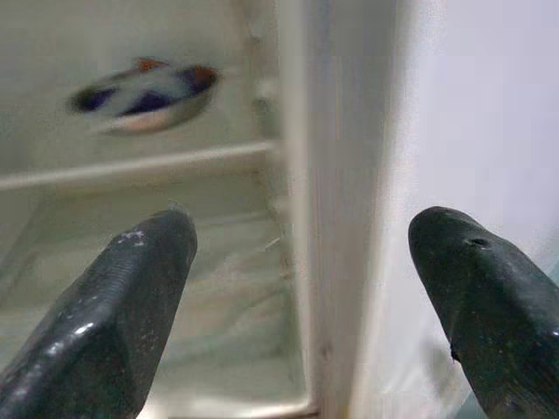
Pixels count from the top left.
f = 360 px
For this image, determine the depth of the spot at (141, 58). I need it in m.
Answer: 0.463 metres
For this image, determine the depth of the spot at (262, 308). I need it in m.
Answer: 0.479 metres
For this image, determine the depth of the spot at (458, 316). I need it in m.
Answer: 0.076 metres
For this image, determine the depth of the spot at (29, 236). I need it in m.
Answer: 0.551 metres
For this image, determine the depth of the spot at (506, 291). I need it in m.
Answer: 0.063 metres
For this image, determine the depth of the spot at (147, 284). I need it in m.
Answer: 0.069 metres
